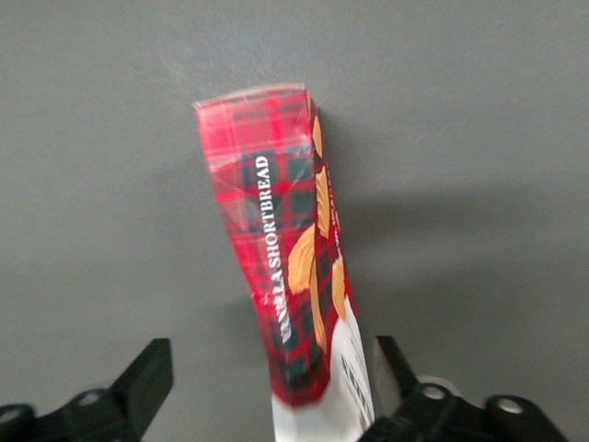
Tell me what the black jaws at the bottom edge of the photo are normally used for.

They are used for gripping and picking up objects.

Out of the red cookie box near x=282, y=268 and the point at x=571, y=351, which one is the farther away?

point at x=571, y=351

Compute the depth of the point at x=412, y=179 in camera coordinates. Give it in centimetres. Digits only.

22.7

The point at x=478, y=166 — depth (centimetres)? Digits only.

22.3

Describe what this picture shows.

A long, red tartan package of vanilla shortbread lies on a plain grey surface, with two black gripper fingers at the bottom of the view.

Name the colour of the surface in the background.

Grey.

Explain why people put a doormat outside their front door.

It lets people wipe dirt and moisture off their shoes before going inside.

